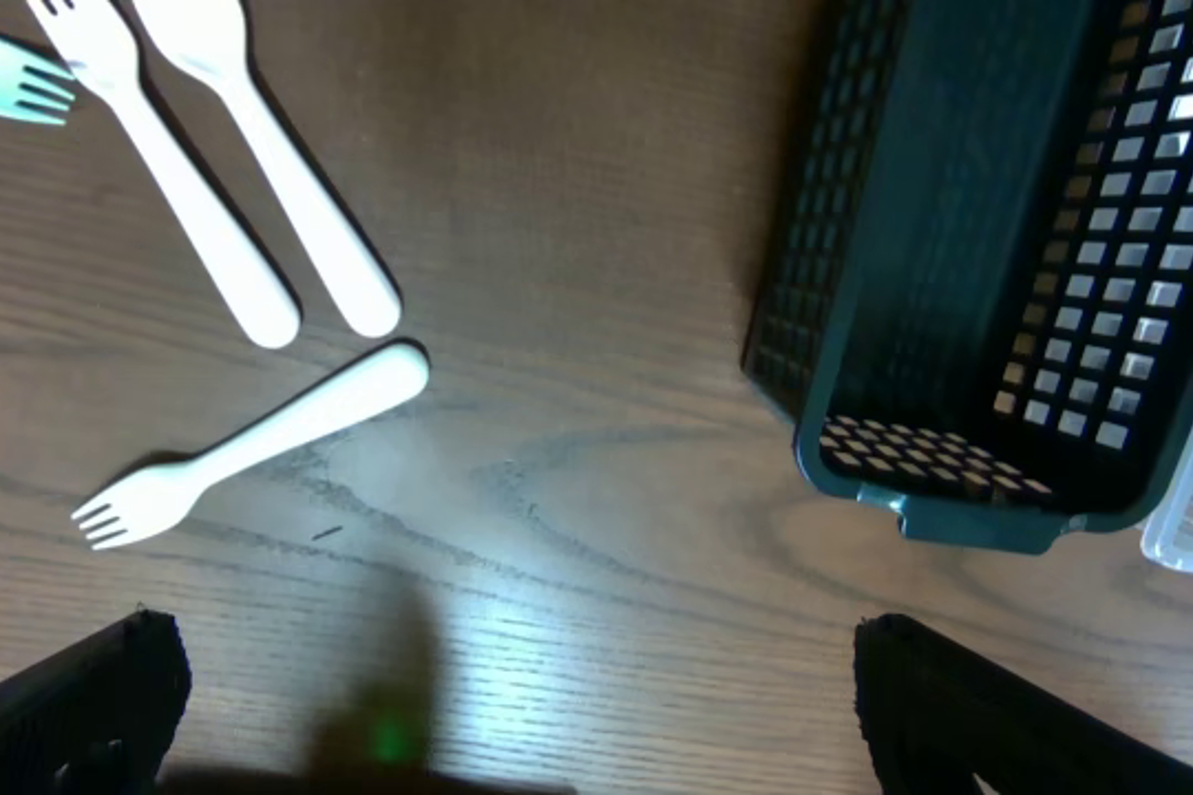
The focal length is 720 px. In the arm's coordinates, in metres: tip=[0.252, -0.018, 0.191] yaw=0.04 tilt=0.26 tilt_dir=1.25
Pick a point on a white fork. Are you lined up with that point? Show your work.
White fork: at (146, 500)
Going straight down, the gripper lands at: (460, 377)
Offset right in the picture ≈ -0.128 m
Offset up in the picture ≈ -0.050 m
Picture right, in the arm's axes = (cos(yaw), sin(yaw)) = (cos(0.04), sin(0.04)) = (0.999, 0.040)
Picture up, in the arm's axes = (-sin(yaw), cos(yaw)) = (-0.040, 0.999)
Move = offset right × picture right + offset up × picture up = -0.128 × (0.999, 0.040) + (-0.050) × (-0.040, 0.999) = (-0.126, -0.055) m
Target = tip + move = (0.252, -0.018) + (-0.126, -0.055) = (0.126, -0.073) m
Distance to move = √((-0.126)² + (-0.055)²) = 0.137 m
Lined up (within 0.02 m)? 0.137 ≥ 0.02, so no
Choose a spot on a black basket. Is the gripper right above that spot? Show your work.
Black basket: at (977, 356)
Going straight down, the gripper lands at: (460, 377)
Offset right in the picture ≈ 0.220 m
Offset up in the picture ≈ 0.008 m
Picture right, in the arm's axes = (cos(yaw), sin(yaw)) = (cos(0.04), sin(0.04)) = (0.999, 0.040)
Picture up, in the arm's axes = (-sin(yaw), cos(yaw)) = (-0.040, 0.999)
Move = offset right × picture right + offset up × picture up = 0.220 × (0.999, 0.040) + 0.008 × (-0.040, 0.999) = (0.219, 0.017) m
Target = tip + move = (0.252, -0.018) + (0.219, 0.017) = (0.471, -0.001) m
Distance to move = √(0.219² + 0.017²) = 0.220 m
Lined up (within 0.02 m)? 0.220 ≥ 0.02, so no
